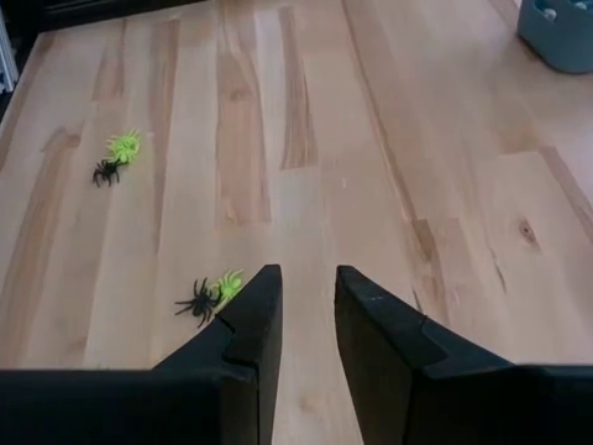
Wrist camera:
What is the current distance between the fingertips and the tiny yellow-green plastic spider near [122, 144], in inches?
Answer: 12.2 in
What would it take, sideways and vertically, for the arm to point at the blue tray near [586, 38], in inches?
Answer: right 8.8 in / up 3.1 in
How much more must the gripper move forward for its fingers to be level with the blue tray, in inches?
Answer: 9.2 in
